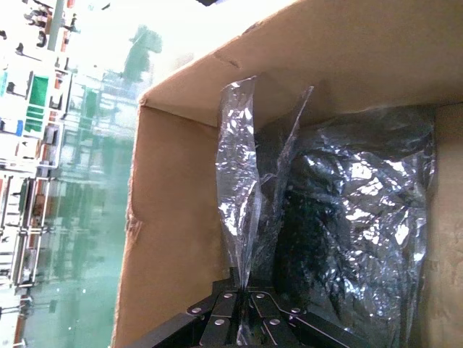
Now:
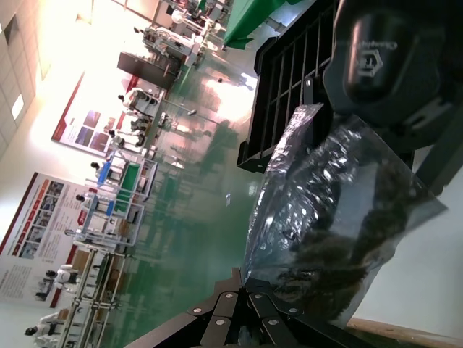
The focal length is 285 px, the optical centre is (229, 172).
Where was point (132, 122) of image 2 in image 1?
[26, 16]
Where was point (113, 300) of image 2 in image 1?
[43, 225]
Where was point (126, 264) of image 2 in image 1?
[52, 188]
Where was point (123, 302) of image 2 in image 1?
[55, 226]
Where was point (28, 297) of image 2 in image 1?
out of view
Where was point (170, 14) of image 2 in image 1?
out of view
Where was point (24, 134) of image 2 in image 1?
out of view
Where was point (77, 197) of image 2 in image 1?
out of view
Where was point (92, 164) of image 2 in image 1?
out of view
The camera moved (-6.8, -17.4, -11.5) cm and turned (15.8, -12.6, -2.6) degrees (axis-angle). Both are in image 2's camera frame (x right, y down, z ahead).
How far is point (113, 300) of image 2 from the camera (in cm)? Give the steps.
Match in image 1: (43, 225)
Lens distortion: small
Without the rotation = (43, 225) rotated by (-15.8, 12.6, 2.6) degrees = (107, 294)
Shift in x = 107 - 113 = -6 px, too small to triangulate
Estimated depth: about 575.1 cm
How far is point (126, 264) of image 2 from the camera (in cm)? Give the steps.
Match in image 1: (52, 188)
Lens distortion: small
Without the rotation = (52, 188) rotated by (-15.8, 12.6, 2.6) degrees = (121, 258)
Shift in y = 258 - 264 = -6 px, too small to triangulate
Estimated depth: about 619.3 cm
